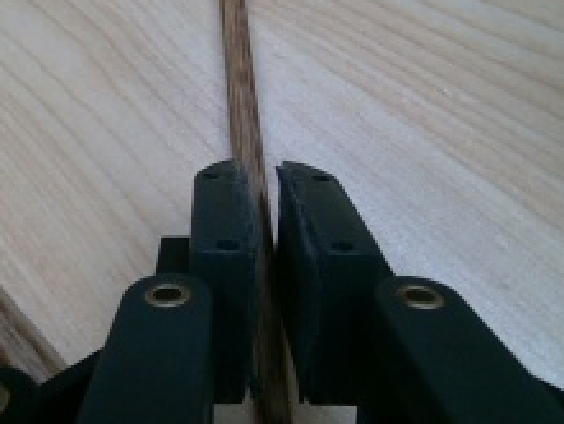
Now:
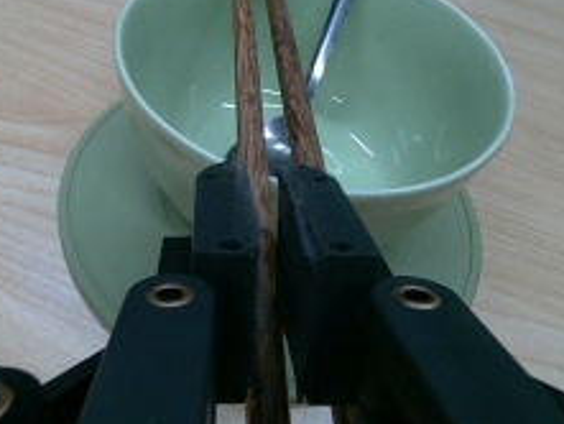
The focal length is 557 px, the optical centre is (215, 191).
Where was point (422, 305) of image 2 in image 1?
on the gripper
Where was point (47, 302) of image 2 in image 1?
out of view
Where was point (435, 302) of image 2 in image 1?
on the gripper
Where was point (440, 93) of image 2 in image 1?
out of view
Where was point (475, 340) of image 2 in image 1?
on the gripper
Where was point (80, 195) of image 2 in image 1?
out of view
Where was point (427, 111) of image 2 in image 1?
out of view
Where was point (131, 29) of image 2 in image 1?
out of view
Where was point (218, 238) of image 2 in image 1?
on the gripper
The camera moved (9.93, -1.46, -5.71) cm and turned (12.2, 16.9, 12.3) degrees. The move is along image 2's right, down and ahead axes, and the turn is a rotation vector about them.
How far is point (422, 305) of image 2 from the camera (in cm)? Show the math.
Same point in image 1: it moves with the camera, so can't triangulate
Depth ≈ 7.1 cm
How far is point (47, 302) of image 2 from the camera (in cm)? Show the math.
Same point in image 1: out of view, so can't triangulate
Depth ≈ 18.2 cm
